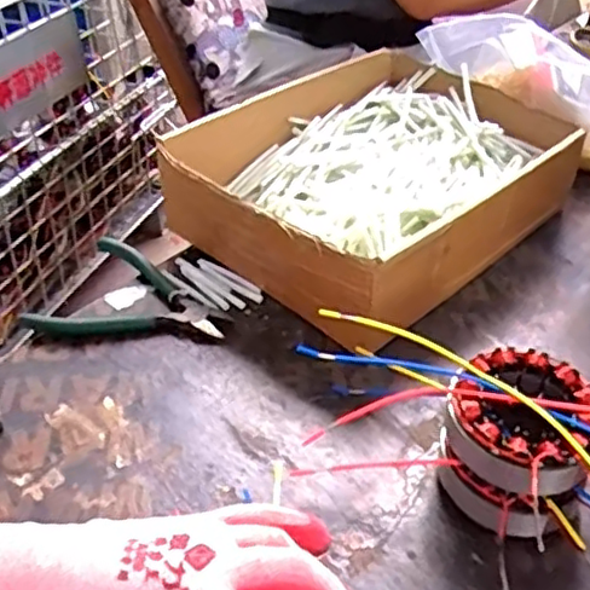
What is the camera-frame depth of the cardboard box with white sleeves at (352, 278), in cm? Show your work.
Opposite edges: (159, 173), (578, 173)
True span parallel to the image plane ≈ 38.2 cm
Span in the image = 578 - 159 = 419 px
Focal length ≈ 740 px
Depth = focal length · true span / span in the image = 740 · 38.2 / 419 = 67.5 cm
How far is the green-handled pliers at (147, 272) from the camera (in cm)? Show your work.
Opposite edges: (18, 319), (214, 323)
True span parallel to the image plane ≈ 15.2 cm
Span in the image = √((214 - 18)² + (323 - 319)²) = 196 px
Depth = focal length · true span / span in the image = 740 · 15.2 / 196 = 57.4 cm
